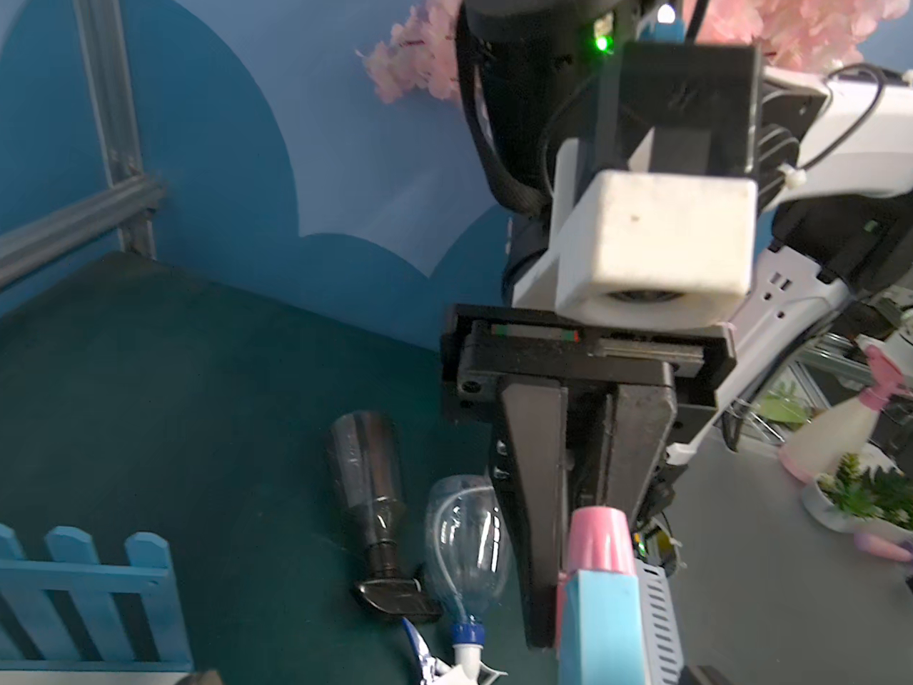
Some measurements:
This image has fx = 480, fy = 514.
* **fingertip-to-dark bottle at pixel 367,473 lateral offset:** Left 0.081 m.
* **TCP to the dark bottle at pixel 367,473 along tool axis:** 0.307 m.
